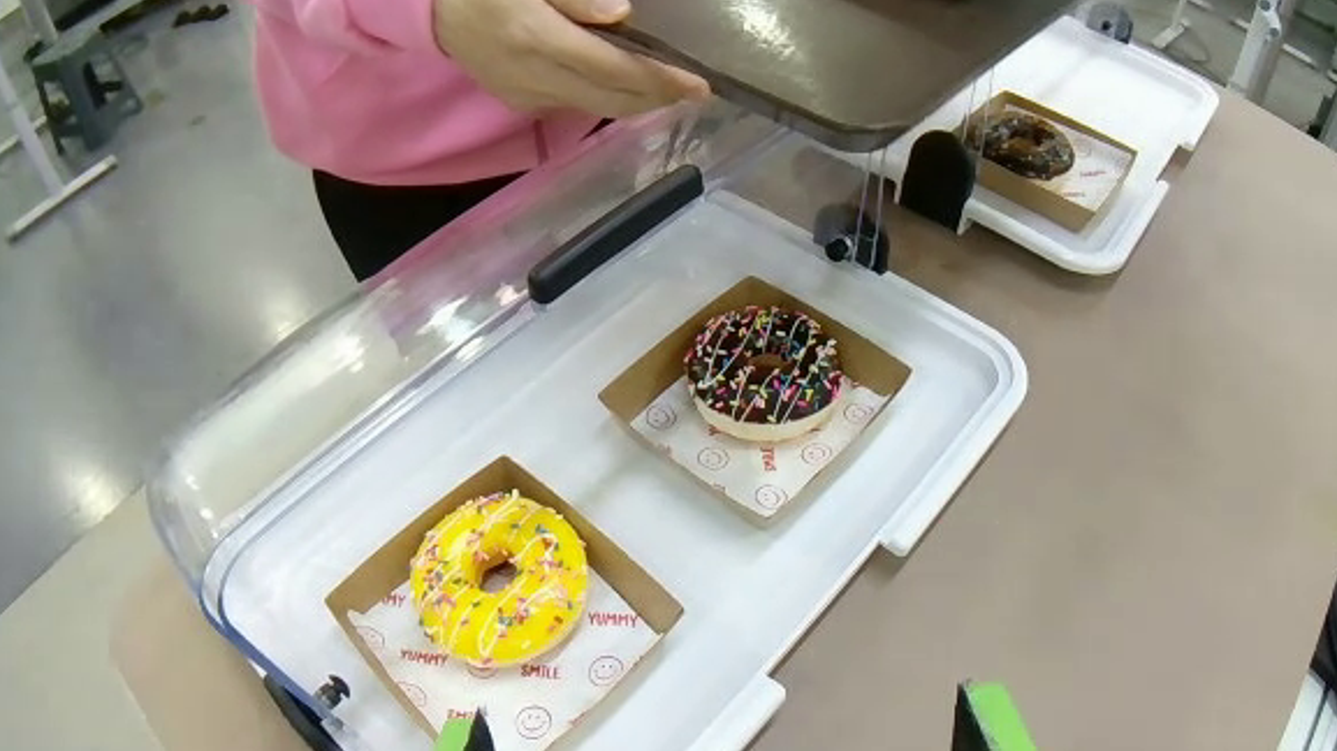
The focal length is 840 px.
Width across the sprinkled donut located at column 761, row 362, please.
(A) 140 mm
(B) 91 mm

(B) 91 mm

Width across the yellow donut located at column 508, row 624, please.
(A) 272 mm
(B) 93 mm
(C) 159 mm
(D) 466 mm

(B) 93 mm

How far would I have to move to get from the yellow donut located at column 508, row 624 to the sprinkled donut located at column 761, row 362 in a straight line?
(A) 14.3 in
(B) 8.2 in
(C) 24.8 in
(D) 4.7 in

(B) 8.2 in

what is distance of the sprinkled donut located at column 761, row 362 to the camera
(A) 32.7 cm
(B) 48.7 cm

(B) 48.7 cm

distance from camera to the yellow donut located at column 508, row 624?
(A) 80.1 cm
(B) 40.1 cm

(B) 40.1 cm

